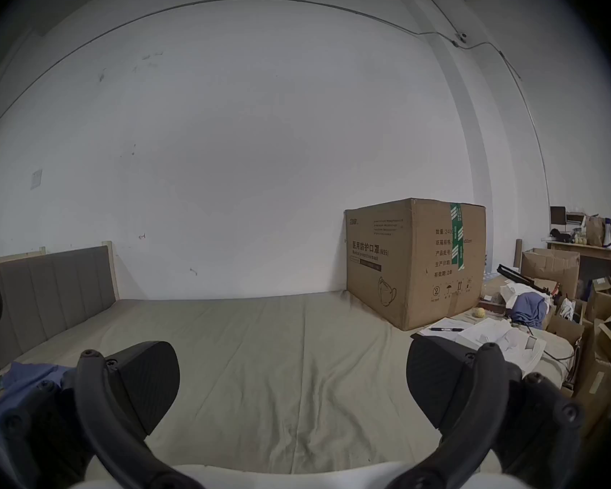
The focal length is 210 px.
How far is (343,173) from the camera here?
1.215m

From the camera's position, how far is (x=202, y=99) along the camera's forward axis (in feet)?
3.231

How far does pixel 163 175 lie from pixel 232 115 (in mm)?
559

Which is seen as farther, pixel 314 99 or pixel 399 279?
pixel 314 99

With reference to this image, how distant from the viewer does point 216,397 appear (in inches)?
14.51

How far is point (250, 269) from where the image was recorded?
1136 mm

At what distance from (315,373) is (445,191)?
64.12 inches

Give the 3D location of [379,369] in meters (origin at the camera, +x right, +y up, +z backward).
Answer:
(0.211, -0.345, -0.481)

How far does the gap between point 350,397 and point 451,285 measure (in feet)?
2.096

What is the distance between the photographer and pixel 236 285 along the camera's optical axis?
3.684 ft

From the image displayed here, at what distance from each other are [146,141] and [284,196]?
3.195 feet

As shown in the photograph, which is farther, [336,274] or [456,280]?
[336,274]

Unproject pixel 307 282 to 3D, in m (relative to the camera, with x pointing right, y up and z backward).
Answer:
(0.014, -0.229, -1.219)

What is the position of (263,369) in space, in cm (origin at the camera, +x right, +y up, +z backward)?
(-11.3, -35.1, -49.9)

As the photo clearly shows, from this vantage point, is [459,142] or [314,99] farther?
[459,142]

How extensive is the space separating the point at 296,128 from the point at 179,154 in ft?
2.390

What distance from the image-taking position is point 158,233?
0.994 m

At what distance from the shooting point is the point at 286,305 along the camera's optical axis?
3.282 ft

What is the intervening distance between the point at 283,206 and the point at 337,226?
347mm

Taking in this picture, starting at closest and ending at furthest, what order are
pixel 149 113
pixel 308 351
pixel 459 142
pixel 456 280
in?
pixel 308 351, pixel 456 280, pixel 149 113, pixel 459 142

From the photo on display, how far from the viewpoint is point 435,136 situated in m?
1.354

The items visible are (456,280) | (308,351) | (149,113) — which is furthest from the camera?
(149,113)

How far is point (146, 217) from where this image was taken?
967mm
